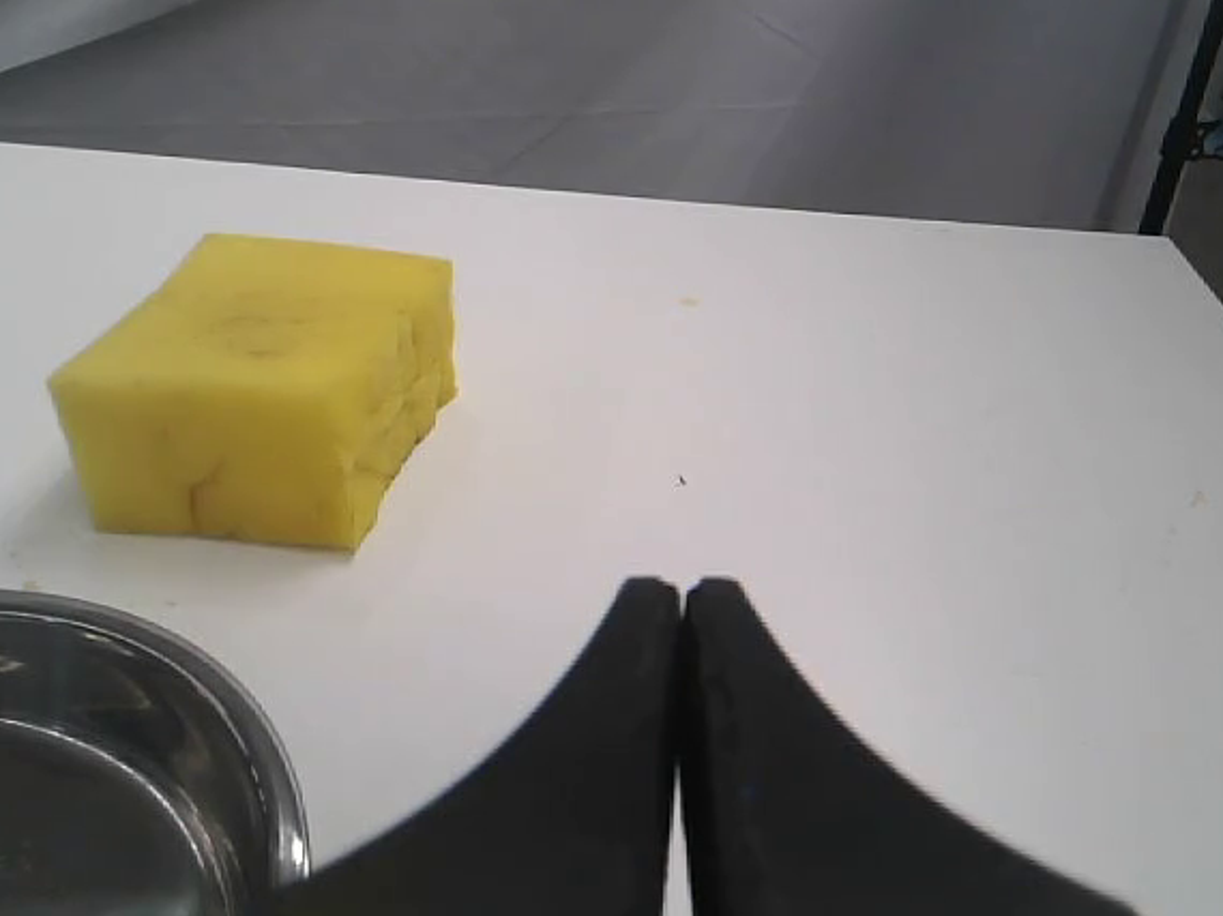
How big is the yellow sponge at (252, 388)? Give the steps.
True size ≈ 14.6 cm
Opposite edges: (55, 374), (442, 403)
Apparent size = √((442 − 55)² + (403 − 374)²) = 388 px
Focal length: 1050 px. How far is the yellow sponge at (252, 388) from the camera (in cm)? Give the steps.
Distance = focal length × true size / apparent size = 1050 × 14.6 / 388 = 39.5 cm
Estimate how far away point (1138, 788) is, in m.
0.334
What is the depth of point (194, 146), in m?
1.276
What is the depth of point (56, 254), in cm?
57.1
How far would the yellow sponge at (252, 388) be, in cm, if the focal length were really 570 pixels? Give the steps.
Distance = focal length × true size / apparent size = 570 × 14.6 / 388 = 21.4 cm
